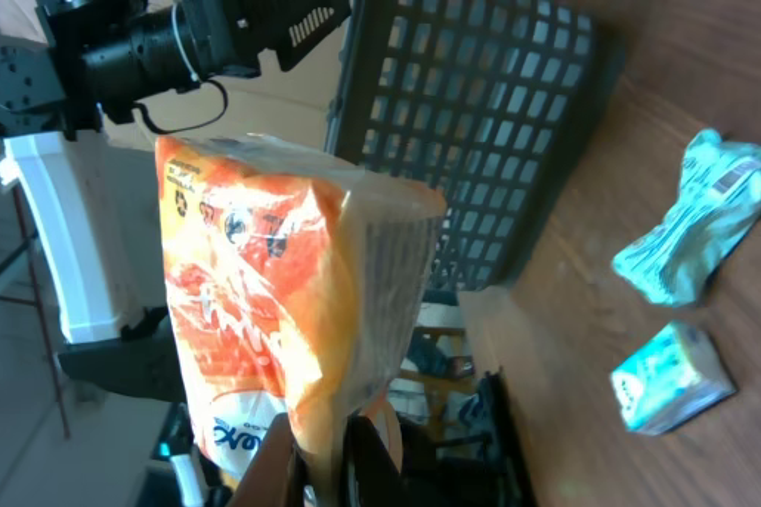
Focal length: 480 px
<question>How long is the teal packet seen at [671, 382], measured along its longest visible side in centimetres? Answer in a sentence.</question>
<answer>The estimate for the length of the teal packet seen at [671, 382] is 7.6 cm.</answer>
